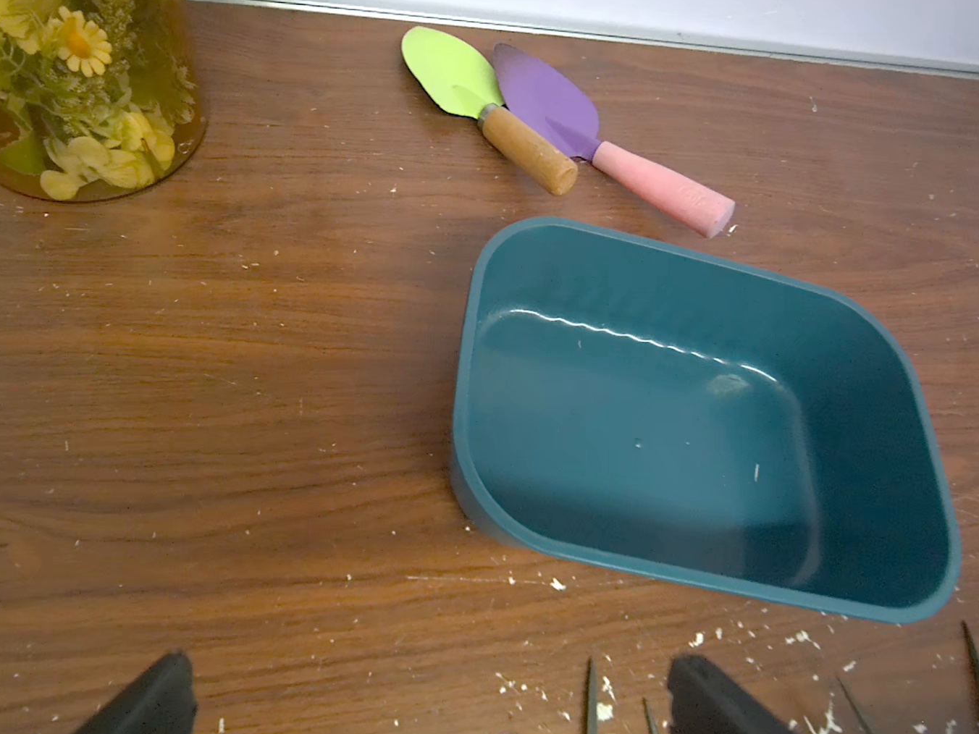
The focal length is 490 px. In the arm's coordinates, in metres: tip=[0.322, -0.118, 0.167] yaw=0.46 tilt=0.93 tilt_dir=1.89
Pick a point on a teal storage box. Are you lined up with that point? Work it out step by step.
Teal storage box: at (691, 421)
Where the gripper would land if lowered straight down: (365, 650)
Offset right in the picture ≈ 0.191 m
Offset up in the picture ≈ 0.116 m
Picture right, in the arm's axes = (cos(yaw), sin(yaw)) = (cos(0.46), sin(0.46)) = (0.896, 0.444)
Picture up, in the arm's axes = (-sin(yaw), cos(yaw)) = (-0.444, 0.896)
Move = offset right × picture right + offset up × picture up = 0.191 × (0.896, 0.444) + 0.116 × (-0.444, 0.896) = (0.120, 0.189) m
Target = tip + move = (0.322, -0.118) + (0.120, 0.189) = (0.442, 0.071) m
Length of the move = √(0.120² + 0.189²) = 0.224 m
Lined up (within 0.02 m)? 0.224 ≥ 0.02, so no
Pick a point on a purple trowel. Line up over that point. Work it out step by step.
Purple trowel: at (551, 105)
Where the gripper would land if lowered straight down: (365, 650)
Offset right in the picture ≈ 0.127 m
Offset up in the picture ≈ 0.359 m
Picture right, in the arm's axes = (cos(yaw), sin(yaw)) = (cos(0.46), sin(0.46)) = (0.896, 0.444)
Picture up, in the arm's axes = (-sin(yaw), cos(yaw)) = (-0.444, 0.896)
Move = offset right × picture right + offset up × picture up = 0.127 × (0.896, 0.444) + 0.359 × (-0.444, 0.896) = (-0.046, 0.378) m
Target = tip + move = (0.322, -0.118) + (-0.046, 0.378) = (0.276, 0.260) m
Length of the move = √((-0.046)² + 0.378²) = 0.381 m
Lined up to begin with (within 0.02 m)? 0.381 ≥ 0.02, so no
